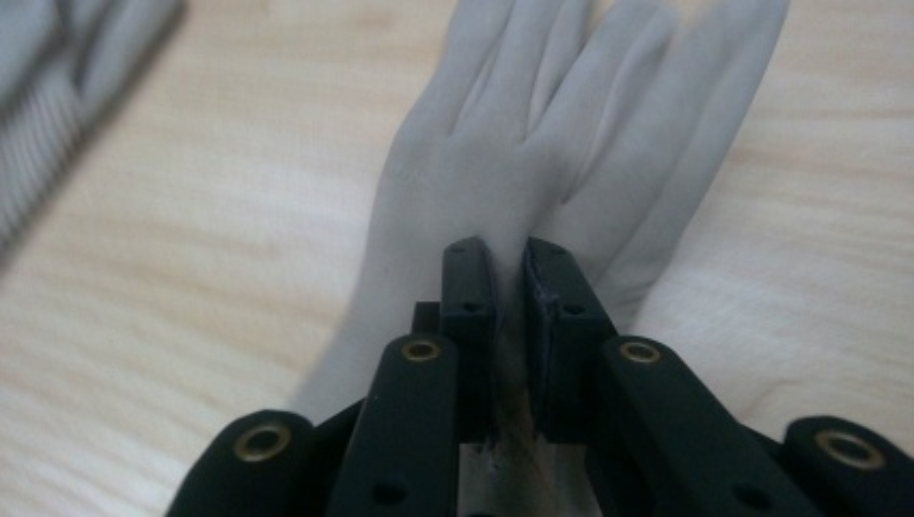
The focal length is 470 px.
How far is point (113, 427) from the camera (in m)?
0.120
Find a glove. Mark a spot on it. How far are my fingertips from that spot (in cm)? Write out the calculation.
Where the fingertips would meet: pixel (493, 285), depth ≈ 11.2 cm
Glove: pixel (563, 141), depth ≈ 11.8 cm
Ahead = object depth - fingertip depth = 11.8 - 11.2 = 0.6 cm
Right of the fingertips ≈ 1.8 cm
Down from the fingertips ≈ -3.6 cm
Distance = sqrt(ahead^2 + right^2 + down^2) = sqrt(0.6^2 + 1.8^2 + (-3.6)^2) = 4.1 cm
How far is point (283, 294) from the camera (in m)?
0.131
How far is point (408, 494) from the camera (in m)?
0.047
